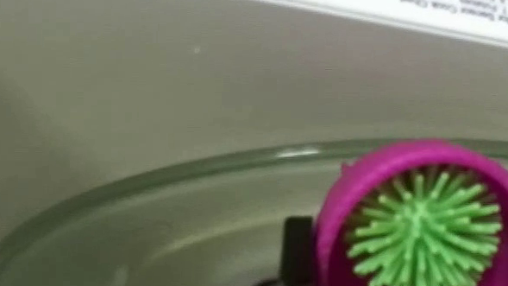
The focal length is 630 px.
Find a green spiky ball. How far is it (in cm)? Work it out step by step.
Pixel: (425, 227)
Edges: (350, 258), (498, 216)
Apparent span = sqrt((498 - 350)^2 + (258 - 216)^2) = 154 px
Physical span ≈ 3.9 cm
Depth = focal length * physical span / apparent span = 630 * 3.9 / 154 = 16.0 cm
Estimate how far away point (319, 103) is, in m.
0.204
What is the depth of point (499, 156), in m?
0.204
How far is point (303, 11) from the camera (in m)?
0.173
